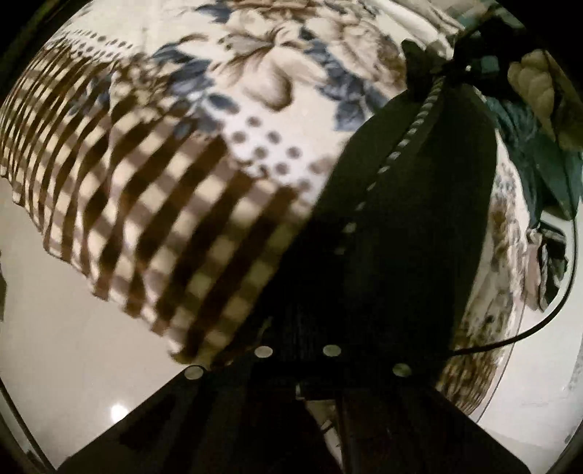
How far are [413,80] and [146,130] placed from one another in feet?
1.189

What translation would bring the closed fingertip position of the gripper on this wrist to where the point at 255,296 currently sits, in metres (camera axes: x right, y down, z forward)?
(-0.027, 0.002, 0.028)

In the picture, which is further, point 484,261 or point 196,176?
point 484,261

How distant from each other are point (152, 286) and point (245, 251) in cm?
7.3

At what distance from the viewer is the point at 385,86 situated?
0.215 meters

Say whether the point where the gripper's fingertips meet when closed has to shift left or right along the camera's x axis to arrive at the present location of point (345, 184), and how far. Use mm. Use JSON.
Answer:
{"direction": "right", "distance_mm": 46}

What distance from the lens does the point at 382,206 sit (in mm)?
190

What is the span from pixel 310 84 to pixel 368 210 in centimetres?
13.9

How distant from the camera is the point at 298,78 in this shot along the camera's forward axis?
17.5cm

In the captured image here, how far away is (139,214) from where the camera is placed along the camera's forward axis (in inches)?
4.94

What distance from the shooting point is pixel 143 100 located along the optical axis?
0.405 feet

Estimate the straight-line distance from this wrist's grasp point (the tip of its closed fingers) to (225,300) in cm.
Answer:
5.2

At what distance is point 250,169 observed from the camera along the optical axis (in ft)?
0.518

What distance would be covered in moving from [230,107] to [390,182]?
0.160 meters

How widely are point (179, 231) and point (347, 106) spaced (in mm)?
197

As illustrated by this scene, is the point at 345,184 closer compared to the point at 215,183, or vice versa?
the point at 215,183

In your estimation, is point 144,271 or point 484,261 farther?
point 484,261

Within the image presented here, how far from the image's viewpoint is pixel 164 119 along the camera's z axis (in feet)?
0.434

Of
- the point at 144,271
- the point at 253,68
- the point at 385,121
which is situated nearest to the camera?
the point at 144,271

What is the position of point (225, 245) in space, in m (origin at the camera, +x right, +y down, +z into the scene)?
(-0.047, -0.001, 0.152)

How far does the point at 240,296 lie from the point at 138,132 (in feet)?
0.493

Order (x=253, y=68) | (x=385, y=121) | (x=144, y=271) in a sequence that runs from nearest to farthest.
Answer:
(x=144, y=271)
(x=253, y=68)
(x=385, y=121)

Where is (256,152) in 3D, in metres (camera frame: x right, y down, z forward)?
(-0.028, -0.073, 0.160)

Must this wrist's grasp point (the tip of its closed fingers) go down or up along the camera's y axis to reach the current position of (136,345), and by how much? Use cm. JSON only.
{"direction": "down", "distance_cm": 6.4}

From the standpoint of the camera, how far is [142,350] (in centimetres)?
17.0

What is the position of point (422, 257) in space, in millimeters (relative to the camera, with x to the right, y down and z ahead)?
(130, 11, 197)

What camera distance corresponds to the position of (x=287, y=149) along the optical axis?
0.168 m
